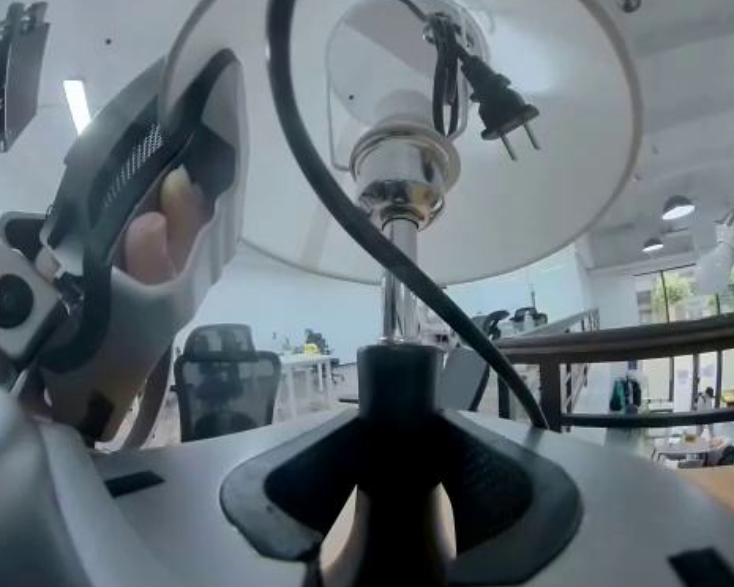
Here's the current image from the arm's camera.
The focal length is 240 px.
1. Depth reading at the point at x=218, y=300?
414.0 centimeters
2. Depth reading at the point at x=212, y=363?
100.8 centimeters
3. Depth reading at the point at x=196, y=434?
89.0 centimeters
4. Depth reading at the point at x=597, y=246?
348.1 centimeters
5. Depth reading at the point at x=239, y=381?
101.3 centimeters
